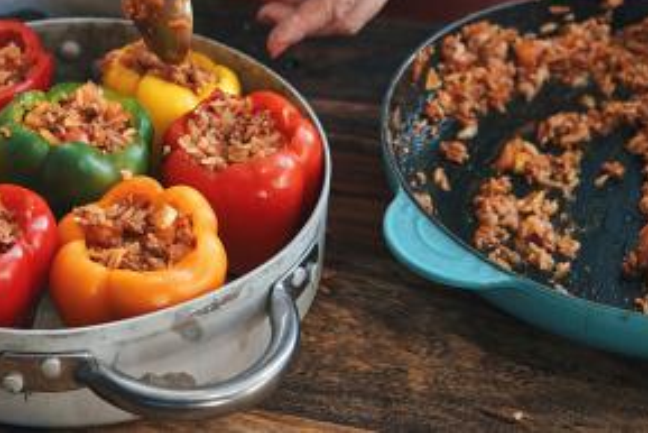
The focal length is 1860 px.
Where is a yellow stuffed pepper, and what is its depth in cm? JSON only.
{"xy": [135, 254], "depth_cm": 96.3}
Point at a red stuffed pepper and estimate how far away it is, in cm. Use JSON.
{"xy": [247, 169], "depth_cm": 101.1}
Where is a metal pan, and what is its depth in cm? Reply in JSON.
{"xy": [102, 355], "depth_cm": 91.9}
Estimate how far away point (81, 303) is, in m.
0.95
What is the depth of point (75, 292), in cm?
95.0
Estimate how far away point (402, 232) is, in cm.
100.2
